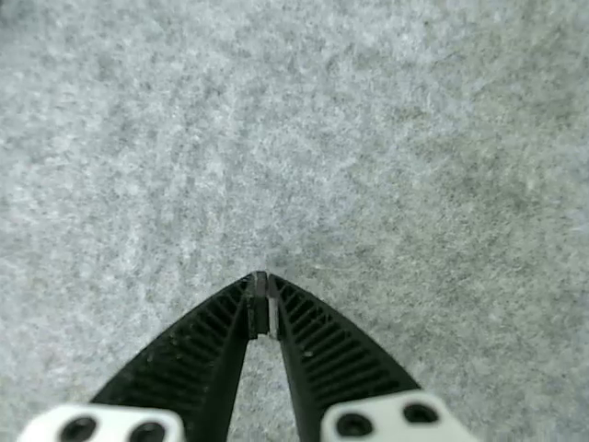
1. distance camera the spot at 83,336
About 0.132 metres.
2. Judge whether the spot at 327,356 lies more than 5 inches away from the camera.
No.
